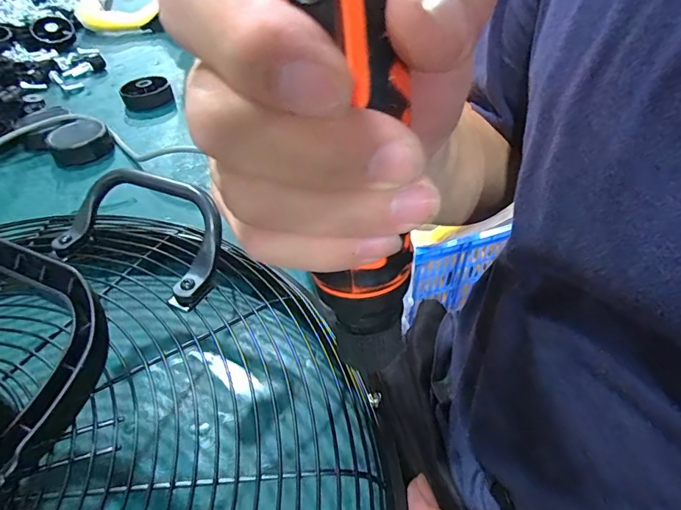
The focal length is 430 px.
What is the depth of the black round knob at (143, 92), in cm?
59.4
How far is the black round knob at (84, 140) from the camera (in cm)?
50.2
